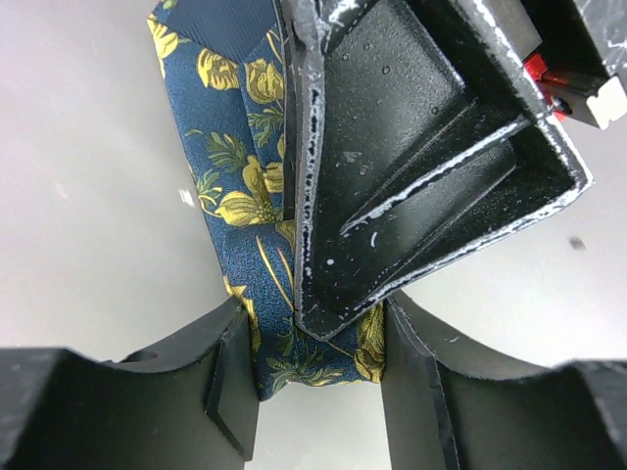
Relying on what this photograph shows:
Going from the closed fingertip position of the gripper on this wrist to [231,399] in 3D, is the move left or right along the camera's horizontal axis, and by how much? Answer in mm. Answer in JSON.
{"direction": "left", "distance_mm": 21}

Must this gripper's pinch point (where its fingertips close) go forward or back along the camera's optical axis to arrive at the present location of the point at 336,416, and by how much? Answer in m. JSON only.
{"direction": "forward", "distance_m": 0.030}

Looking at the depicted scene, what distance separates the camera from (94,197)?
0.175 meters

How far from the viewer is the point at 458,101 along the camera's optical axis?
80 mm

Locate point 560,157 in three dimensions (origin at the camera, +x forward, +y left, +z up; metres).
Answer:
(0.076, -0.049, 0.016)

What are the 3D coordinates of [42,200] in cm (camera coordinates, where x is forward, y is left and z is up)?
(17.4, 12.7, 1.6)

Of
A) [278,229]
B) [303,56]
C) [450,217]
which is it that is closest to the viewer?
[303,56]

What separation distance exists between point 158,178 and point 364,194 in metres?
0.122

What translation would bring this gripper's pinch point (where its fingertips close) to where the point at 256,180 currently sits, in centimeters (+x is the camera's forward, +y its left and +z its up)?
(2.0, 2.8, 4.3)

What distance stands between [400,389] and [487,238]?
0.140 ft

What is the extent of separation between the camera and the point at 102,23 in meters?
0.175

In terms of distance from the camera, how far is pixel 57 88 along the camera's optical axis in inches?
6.87

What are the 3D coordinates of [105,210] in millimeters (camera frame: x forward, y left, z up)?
(175, 98, 12)

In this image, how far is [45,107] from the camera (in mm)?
174

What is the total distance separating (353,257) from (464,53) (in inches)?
2.08

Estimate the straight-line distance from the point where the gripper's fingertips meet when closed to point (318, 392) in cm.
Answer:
6.1

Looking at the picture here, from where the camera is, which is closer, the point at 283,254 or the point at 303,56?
the point at 303,56

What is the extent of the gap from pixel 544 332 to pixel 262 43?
0.615ft

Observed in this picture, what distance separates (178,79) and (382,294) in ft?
0.434

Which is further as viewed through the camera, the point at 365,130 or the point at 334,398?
the point at 334,398

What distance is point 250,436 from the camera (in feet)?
0.359

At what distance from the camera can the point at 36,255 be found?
0.174m

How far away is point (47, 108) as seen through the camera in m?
0.174

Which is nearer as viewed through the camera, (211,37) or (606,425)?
(606,425)

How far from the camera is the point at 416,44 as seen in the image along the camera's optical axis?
0.237 feet

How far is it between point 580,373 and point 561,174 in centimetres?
6.0

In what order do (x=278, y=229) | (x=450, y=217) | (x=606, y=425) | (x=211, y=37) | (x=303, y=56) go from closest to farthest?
(x=606, y=425) < (x=303, y=56) < (x=450, y=217) < (x=278, y=229) < (x=211, y=37)
